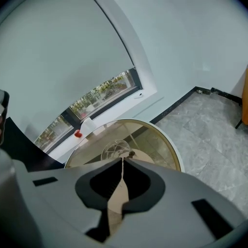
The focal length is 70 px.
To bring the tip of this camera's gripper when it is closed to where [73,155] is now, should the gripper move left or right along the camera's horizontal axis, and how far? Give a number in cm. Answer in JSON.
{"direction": "left", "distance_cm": 33.2}

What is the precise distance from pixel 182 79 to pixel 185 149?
0.83m

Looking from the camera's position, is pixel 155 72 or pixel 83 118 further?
pixel 83 118

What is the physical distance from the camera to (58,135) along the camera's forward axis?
0.85m

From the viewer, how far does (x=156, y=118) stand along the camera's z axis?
0.85m

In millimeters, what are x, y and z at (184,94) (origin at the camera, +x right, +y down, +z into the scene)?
(892, -436, 845)

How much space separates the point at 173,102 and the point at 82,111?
1.20 m

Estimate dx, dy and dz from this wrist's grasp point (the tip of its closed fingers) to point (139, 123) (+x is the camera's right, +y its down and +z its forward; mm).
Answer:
(86, -53, 267)

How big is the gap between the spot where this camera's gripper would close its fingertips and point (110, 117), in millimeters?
592

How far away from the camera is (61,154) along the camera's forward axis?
1.972 feet

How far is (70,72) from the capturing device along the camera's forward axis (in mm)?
471

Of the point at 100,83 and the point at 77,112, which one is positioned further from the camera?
the point at 77,112

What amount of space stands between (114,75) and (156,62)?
0.41m

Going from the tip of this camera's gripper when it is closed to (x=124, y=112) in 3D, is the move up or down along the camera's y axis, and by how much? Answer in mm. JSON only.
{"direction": "up", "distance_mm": 152}

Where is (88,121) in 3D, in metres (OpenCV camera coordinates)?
(-0.333, -0.020, 0.635)

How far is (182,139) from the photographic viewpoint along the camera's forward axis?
604mm

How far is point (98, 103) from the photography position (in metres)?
0.93

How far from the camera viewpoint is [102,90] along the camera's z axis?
0.88 m

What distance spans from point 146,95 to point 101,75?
473 mm

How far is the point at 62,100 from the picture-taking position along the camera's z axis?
1.822 feet

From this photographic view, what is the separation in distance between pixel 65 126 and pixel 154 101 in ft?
3.73

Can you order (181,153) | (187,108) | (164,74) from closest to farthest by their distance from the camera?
(181,153) → (164,74) → (187,108)

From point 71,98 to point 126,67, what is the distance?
0.62 m

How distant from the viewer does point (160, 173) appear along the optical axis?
0.06 meters

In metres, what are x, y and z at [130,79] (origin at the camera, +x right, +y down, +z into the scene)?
(0.084, -0.615, 0.919)

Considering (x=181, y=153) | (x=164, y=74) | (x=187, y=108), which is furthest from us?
(x=187, y=108)

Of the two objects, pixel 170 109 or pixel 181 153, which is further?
pixel 170 109
